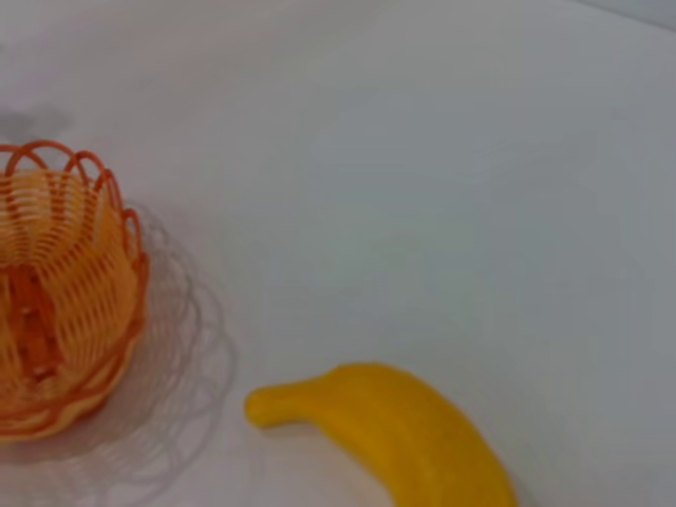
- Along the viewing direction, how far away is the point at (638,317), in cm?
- 24 cm.
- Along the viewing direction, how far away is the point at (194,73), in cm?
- 44 cm.
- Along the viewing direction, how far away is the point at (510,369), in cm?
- 24 cm.
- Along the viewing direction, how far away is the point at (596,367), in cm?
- 23 cm.
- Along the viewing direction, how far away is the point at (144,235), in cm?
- 32 cm.
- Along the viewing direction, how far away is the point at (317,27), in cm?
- 47 cm.
